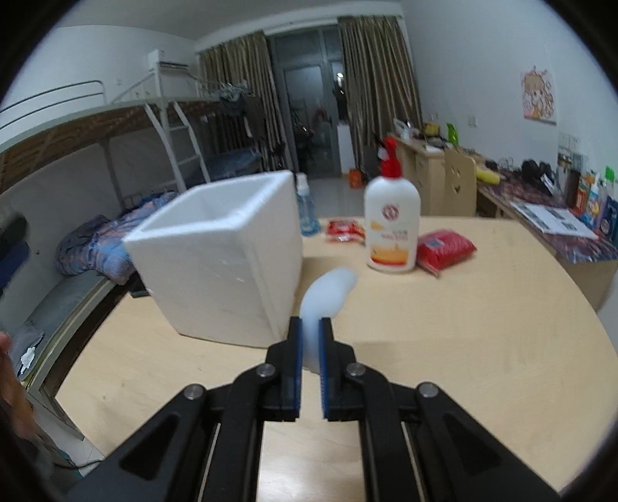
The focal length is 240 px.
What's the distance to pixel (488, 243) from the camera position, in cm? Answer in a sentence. The z-distance from the camera to pixel (488, 243) is 38.5 centimetres.
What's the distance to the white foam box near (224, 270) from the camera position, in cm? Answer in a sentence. The z-distance from the camera to the white foam box near (224, 270) is 20.4 centimetres.
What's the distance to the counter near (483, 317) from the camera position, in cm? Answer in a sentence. The z-distance from the camera to the counter near (483, 317) is 24.9 centimetres.
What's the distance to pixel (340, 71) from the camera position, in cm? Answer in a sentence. The z-distance from the camera to pixel (340, 71) is 270.4 centimetres.
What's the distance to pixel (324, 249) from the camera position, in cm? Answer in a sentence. The z-distance from the camera to pixel (324, 249) is 43.9 centimetres.
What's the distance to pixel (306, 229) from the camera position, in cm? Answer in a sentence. The z-distance from the camera to pixel (306, 229) is 48.9 centimetres.
